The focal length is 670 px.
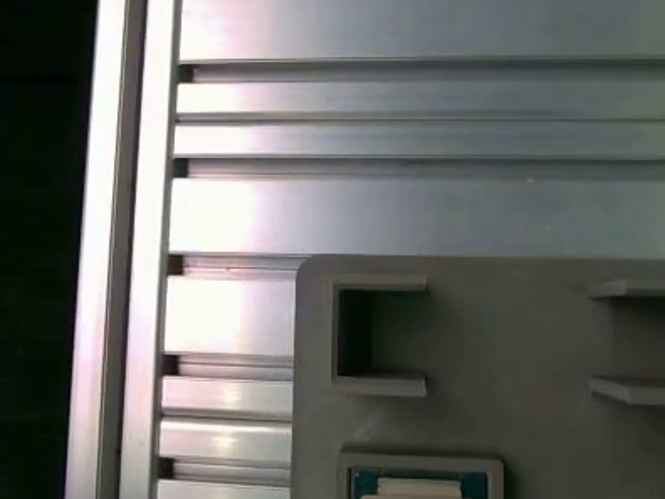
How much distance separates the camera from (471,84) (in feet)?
0.86

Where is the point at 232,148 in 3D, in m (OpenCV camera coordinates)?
(-0.041, -0.041, 0.268)

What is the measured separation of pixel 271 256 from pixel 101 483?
0.363 ft

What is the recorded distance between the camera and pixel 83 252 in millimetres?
265

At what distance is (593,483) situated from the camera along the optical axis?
0.785ft

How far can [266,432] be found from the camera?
0.840ft

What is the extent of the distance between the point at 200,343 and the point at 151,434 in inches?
1.58

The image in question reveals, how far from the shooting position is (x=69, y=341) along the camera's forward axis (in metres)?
1.11

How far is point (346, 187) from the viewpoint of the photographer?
0.857 feet

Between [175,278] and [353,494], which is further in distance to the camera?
[175,278]

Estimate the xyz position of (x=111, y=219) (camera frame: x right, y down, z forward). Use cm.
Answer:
(-8.9, -1.2, 26.4)

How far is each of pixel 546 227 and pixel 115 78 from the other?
0.18 m

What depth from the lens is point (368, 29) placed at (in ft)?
0.87

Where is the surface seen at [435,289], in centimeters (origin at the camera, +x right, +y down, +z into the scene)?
(3.8, 1.5, 25.0)

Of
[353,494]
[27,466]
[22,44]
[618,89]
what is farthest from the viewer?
[22,44]

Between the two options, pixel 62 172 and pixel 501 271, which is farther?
pixel 62 172

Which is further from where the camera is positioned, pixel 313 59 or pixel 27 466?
pixel 27 466

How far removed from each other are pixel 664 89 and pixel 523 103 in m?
0.05

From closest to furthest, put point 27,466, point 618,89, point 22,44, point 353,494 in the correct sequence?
point 353,494
point 618,89
point 27,466
point 22,44

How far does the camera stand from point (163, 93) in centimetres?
27.0

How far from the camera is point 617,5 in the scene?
259 millimetres

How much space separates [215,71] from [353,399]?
0.470ft

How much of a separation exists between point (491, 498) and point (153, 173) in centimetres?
17.6
